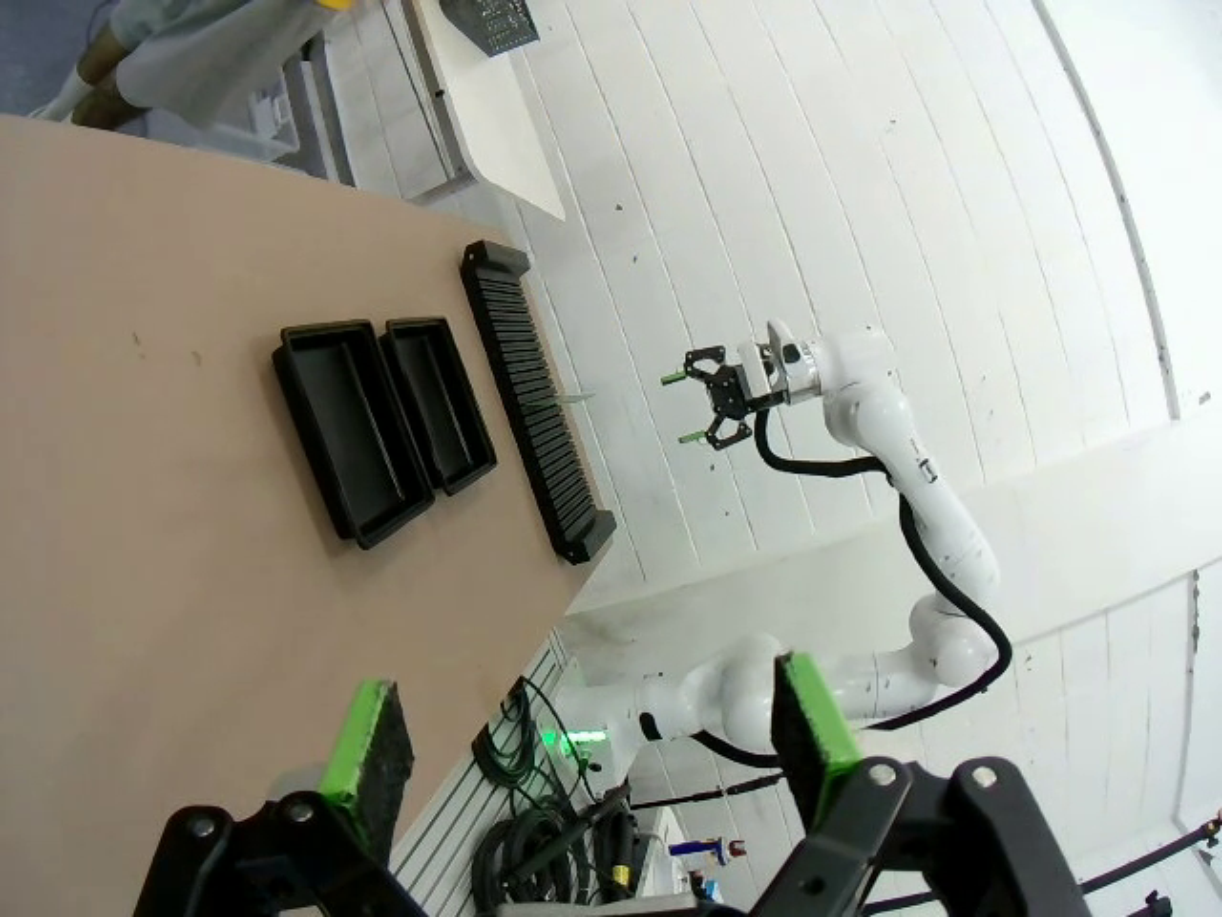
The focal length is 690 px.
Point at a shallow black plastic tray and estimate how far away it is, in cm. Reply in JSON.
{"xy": [354, 434], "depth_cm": 60.5}
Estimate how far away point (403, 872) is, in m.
0.669
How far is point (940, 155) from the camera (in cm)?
183.8
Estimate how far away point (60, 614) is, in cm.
28.3
